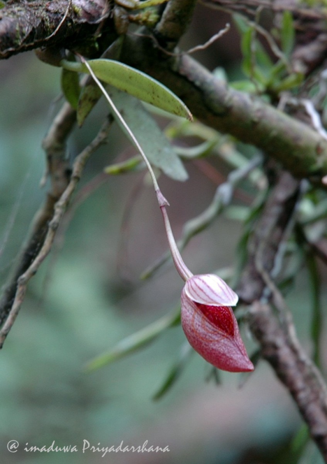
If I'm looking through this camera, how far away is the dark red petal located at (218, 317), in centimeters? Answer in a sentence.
I'd say 12.7 cm.
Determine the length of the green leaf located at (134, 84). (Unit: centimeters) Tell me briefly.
Around 2.6 cm long.
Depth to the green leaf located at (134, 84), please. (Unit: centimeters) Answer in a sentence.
It's roughly 14.1 cm from the lens.
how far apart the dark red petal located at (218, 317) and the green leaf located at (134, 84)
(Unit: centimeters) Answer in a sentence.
They're about 4.7 cm apart.
